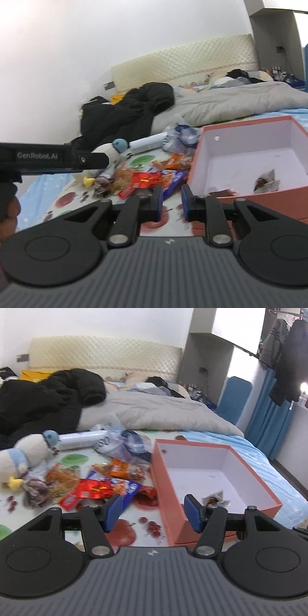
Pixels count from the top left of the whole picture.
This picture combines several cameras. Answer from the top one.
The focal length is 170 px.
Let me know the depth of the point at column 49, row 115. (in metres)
It's about 1.568 metres away.
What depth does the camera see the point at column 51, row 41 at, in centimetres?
The depth is 153.0 centimetres.
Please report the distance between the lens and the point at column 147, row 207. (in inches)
3.7 inches or so.
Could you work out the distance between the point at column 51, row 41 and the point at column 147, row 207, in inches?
They're about 92.7 inches apart.
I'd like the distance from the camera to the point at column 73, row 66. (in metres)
Somewhere near 1.989 metres.
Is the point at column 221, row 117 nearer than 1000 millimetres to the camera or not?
Yes.
